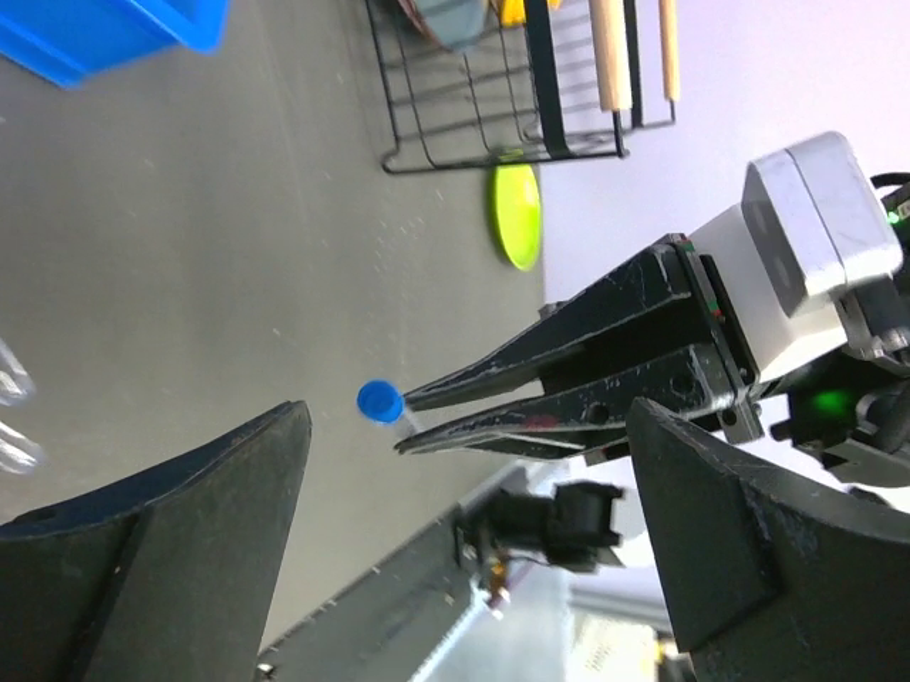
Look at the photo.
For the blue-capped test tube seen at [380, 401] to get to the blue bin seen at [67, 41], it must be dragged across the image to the left.
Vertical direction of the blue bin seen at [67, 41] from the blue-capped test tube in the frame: up
